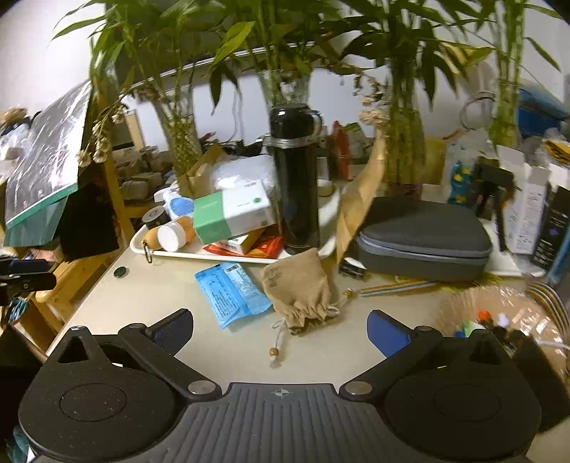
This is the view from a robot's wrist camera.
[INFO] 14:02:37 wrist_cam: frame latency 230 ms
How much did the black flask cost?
Can't tell from the photo
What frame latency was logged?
The logged frame latency was 230 ms.
Check whether the width of the blue soft packet at (232, 290) is under 0.033 meters.
no
Compute the depth of the blue soft packet at (232, 290) in camera coordinates.
0.394 meters
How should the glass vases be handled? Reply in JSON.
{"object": "glass vases", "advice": "Grip gently, keep upright and avoid knocking them"}
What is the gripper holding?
Nothing
